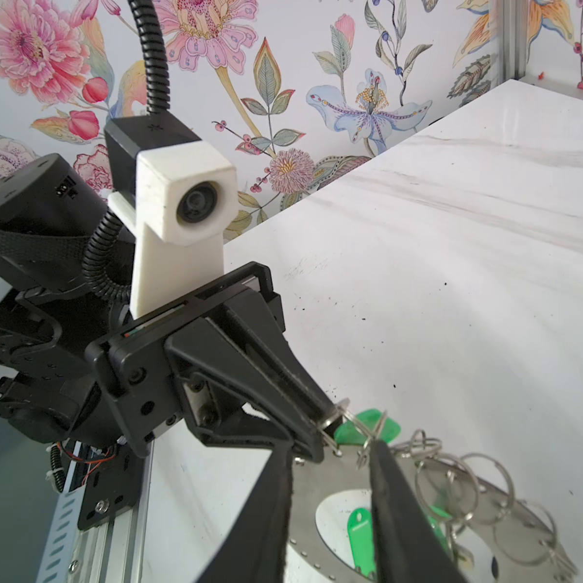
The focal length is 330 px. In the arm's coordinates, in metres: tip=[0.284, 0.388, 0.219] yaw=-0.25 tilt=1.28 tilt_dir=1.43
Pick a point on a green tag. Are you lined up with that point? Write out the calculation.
Green tag: at (347, 436)
Going straight down, the gripper lands at: (426, 560)
Error right in the picture ≈ -0.004 m
Error up in the picture ≈ 0.021 m
Picture right, in the arm's axes = (cos(yaw), sin(yaw)) = (cos(-0.25), sin(-0.25)) = (0.969, -0.247)
Picture up, in the arm's axes = (-sin(yaw), cos(yaw)) = (0.247, 0.969)
Move = error right × picture right + error up × picture up = -0.004 × (0.969, -0.247) + 0.021 × (0.247, 0.969) = (0.001, 0.021) m
Goal = tip + move = (0.284, 0.388) + (0.001, 0.021) = (0.285, 0.409) m
Length of the move = √(0.001² + 0.021²) = 0.021 m
Lined up (within 0.02 m)? 0.021 ≥ 0.02, so no
